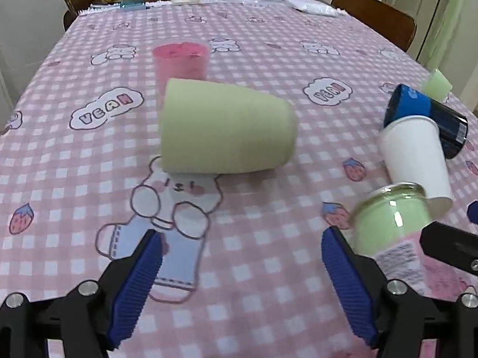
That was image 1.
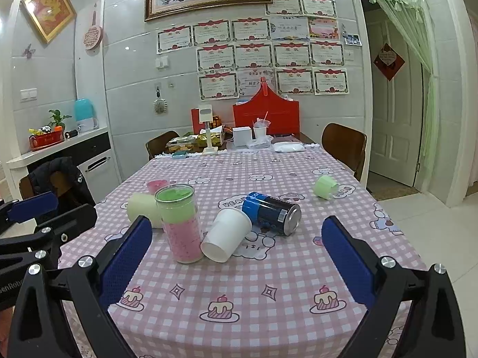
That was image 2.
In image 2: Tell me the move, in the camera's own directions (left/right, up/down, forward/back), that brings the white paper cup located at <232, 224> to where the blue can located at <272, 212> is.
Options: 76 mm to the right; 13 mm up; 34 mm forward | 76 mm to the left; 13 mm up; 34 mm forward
76 mm to the right; 13 mm up; 34 mm forward
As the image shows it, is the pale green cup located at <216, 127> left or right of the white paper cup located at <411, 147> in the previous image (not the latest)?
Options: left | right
left
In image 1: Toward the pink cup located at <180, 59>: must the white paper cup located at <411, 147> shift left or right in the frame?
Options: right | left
left
